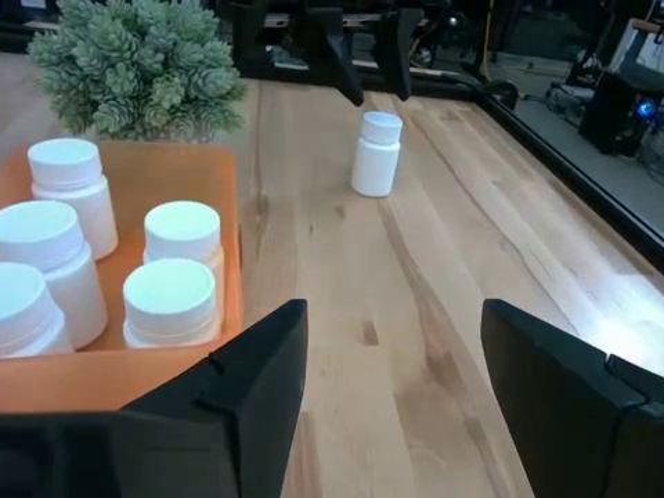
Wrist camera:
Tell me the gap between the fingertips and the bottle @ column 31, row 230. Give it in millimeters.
185 millimeters
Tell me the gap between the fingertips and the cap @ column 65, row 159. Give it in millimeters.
243 millimeters
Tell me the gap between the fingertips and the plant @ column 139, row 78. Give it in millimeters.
298 millimeters
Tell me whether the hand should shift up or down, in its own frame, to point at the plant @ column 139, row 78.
up
